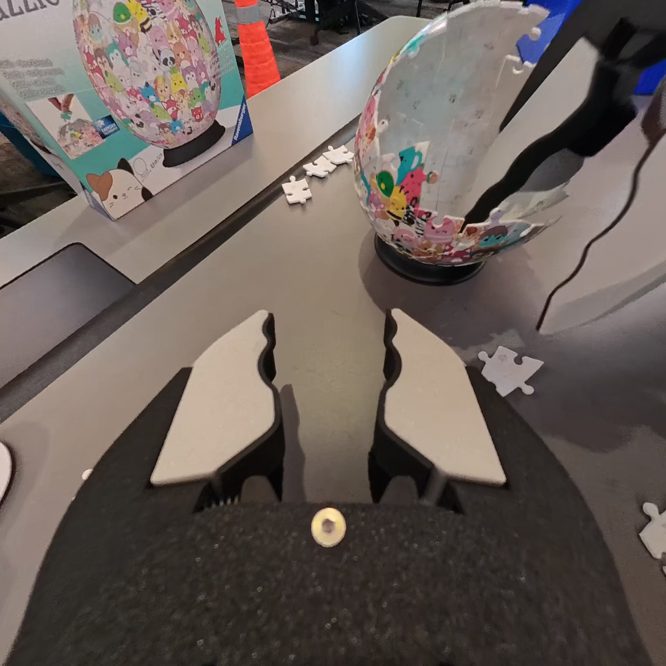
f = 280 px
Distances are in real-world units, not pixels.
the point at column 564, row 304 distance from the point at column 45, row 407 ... 29.2 cm
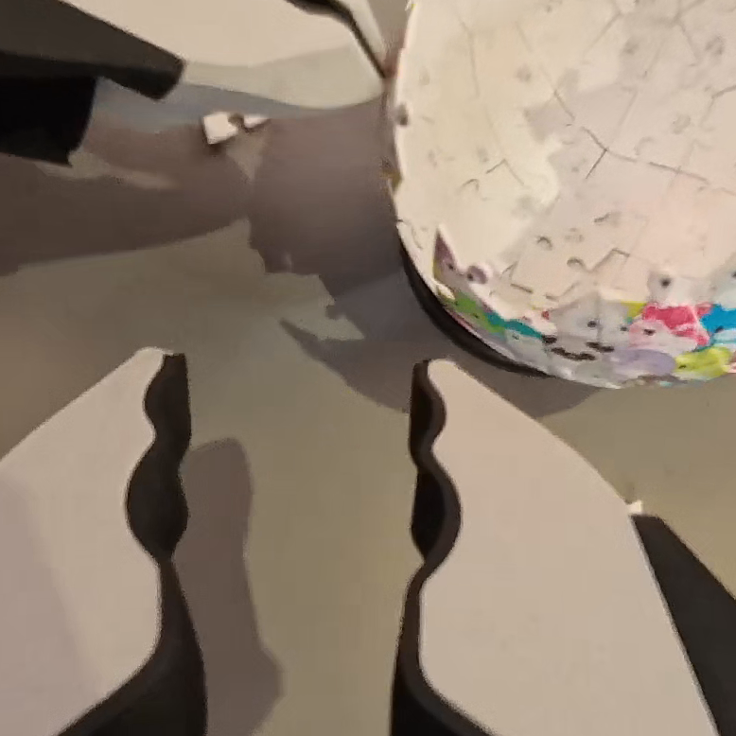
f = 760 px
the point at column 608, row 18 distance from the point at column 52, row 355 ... 18.4 cm
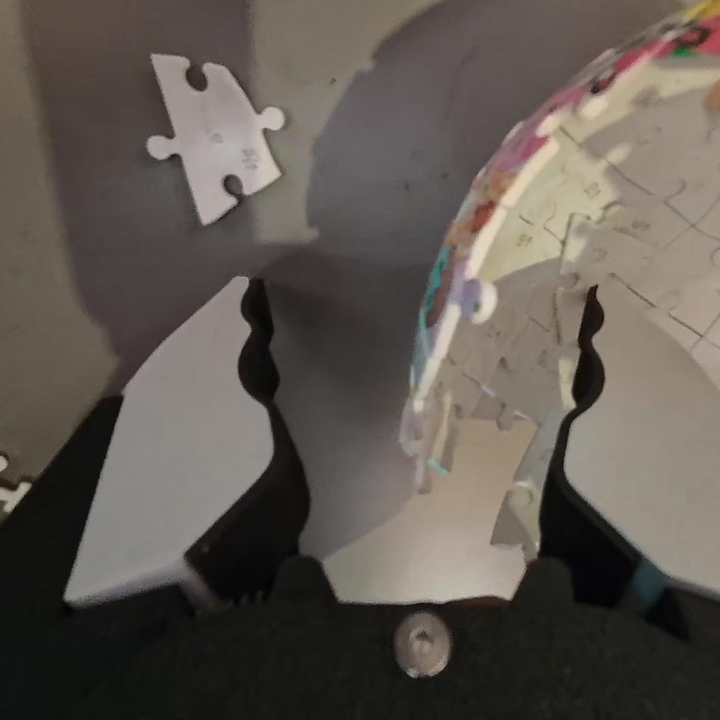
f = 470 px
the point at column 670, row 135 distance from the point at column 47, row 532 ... 11.9 cm
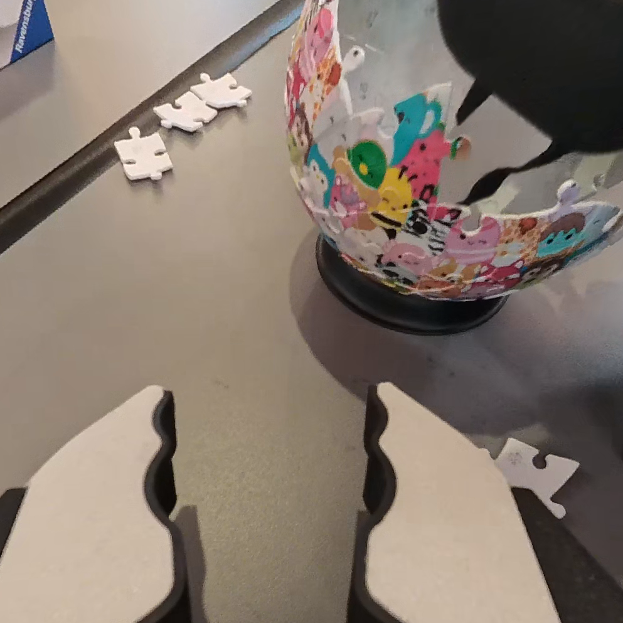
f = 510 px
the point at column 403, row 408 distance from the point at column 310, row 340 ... 10.5 cm
